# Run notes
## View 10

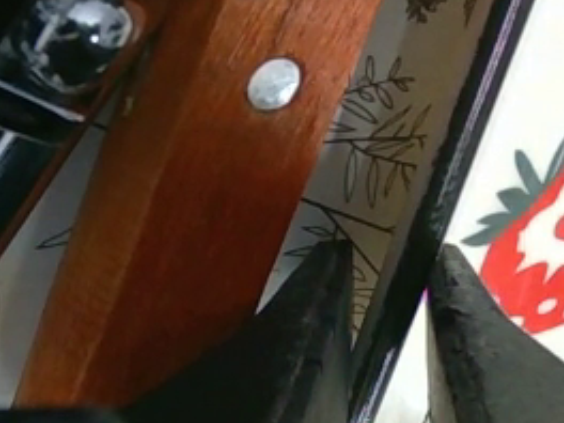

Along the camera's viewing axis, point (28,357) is 12.4 centimeters out.
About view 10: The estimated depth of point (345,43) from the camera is 10.5 centimeters.
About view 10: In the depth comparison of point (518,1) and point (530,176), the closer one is point (518,1).
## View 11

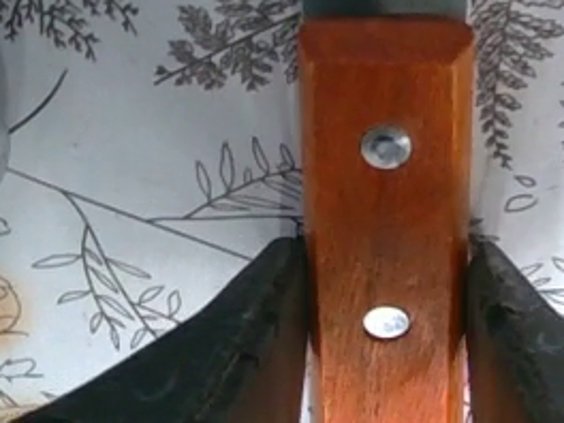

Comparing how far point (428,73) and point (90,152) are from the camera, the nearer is point (428,73).
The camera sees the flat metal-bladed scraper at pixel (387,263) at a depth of 13.1 centimeters.
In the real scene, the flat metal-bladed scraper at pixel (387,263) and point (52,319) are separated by 7.0 centimeters, point to point.
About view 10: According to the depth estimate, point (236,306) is 12.0 centimeters from the camera.
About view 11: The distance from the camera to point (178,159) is 14.5 centimeters.
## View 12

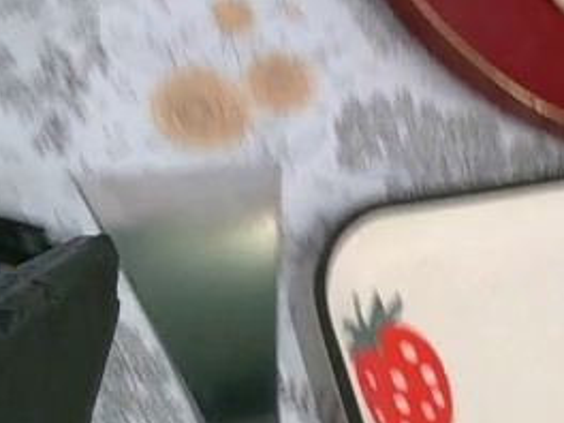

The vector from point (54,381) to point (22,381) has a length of 1.0 centimeters.
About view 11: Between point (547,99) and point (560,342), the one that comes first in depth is point (560,342).
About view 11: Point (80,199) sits 15.3 centimeters from the camera.
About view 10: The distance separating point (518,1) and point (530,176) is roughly 3.9 centimeters.
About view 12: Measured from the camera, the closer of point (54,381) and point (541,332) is point (54,381).
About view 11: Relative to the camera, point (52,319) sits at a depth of 17.1 centimeters.
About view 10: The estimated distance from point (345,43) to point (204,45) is 1.7 centimeters.
